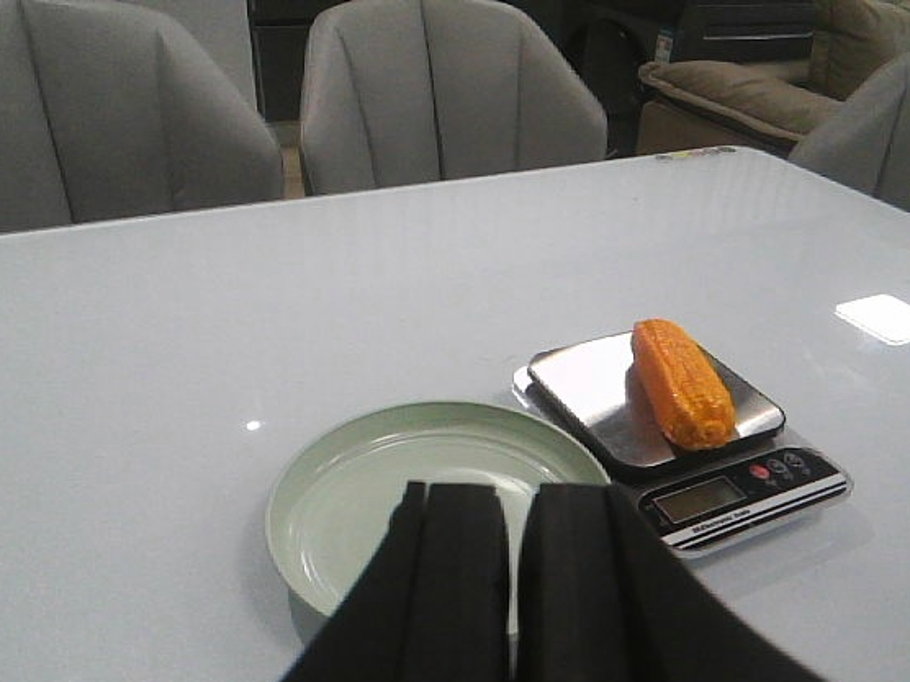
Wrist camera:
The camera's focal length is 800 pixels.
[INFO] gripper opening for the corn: 4.6 cm
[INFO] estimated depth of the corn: 47.4 cm
